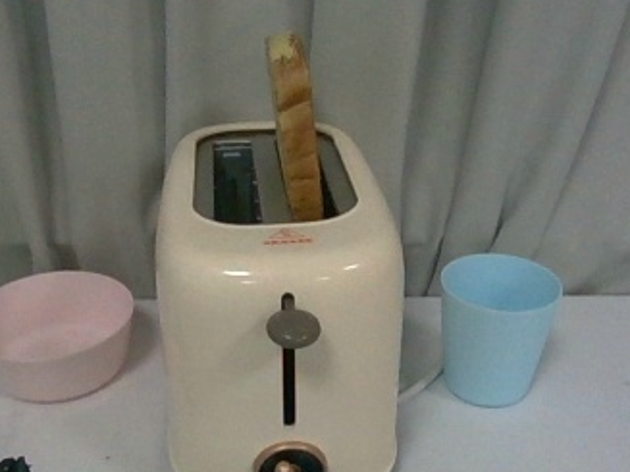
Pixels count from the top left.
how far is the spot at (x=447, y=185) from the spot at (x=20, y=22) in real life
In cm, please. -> about 30.6 centimetres
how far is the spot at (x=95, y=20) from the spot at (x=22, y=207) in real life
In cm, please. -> about 14.6 centimetres
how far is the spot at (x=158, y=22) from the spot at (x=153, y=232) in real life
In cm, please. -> about 15.3 centimetres
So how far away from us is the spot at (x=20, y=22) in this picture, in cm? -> about 47.7 centimetres
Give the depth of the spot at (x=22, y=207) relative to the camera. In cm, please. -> about 53.1 centimetres
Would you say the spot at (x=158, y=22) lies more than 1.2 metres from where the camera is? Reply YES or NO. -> NO
